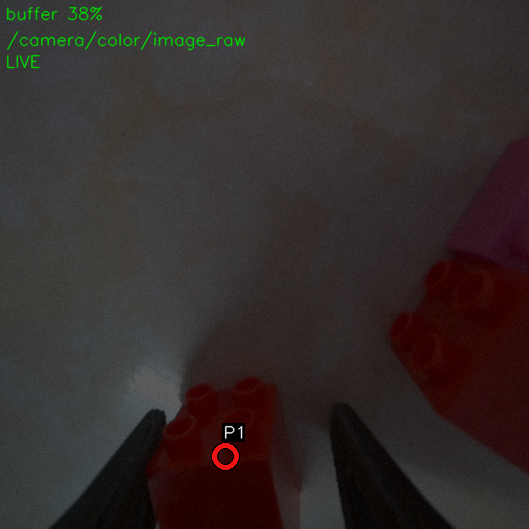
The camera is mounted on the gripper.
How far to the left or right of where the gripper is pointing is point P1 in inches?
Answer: 0.2 inches to the left, approximately.
